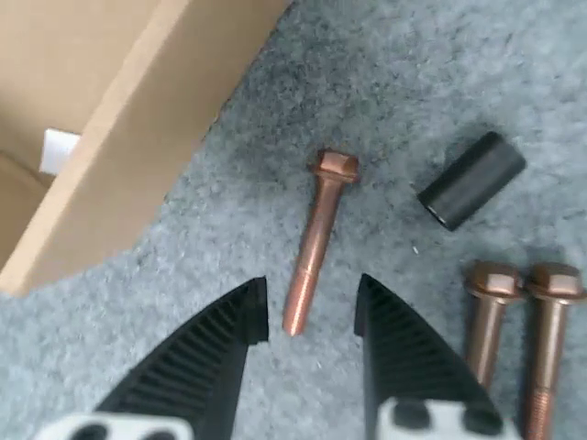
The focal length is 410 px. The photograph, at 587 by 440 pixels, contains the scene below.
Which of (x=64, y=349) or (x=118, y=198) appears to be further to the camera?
(x=64, y=349)

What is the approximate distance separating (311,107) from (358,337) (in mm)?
94

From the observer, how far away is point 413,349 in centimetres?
9.2

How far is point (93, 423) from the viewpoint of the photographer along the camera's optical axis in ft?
0.236

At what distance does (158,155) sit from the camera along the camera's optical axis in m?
0.138

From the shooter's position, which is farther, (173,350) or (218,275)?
(218,275)

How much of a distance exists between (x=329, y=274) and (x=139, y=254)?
3.21 inches

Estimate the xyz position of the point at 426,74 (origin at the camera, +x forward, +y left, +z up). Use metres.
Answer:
(0.153, -0.050, 0.054)

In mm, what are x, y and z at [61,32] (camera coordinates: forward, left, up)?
(168, 93, 76)

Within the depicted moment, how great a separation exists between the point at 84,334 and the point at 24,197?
0.066 metres

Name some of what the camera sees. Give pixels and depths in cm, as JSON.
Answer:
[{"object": "long copper bolt", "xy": [316, 241], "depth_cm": 15.7}]

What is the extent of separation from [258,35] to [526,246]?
0.414 feet

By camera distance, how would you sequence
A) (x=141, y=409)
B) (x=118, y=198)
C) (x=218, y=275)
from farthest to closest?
1. (x=218, y=275)
2. (x=118, y=198)
3. (x=141, y=409)

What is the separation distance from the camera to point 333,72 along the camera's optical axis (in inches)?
6.19

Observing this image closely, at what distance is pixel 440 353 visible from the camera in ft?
0.295

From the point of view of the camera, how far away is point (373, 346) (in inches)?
3.65

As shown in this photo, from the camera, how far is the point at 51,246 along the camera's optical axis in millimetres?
112

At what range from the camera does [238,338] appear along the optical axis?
110 mm
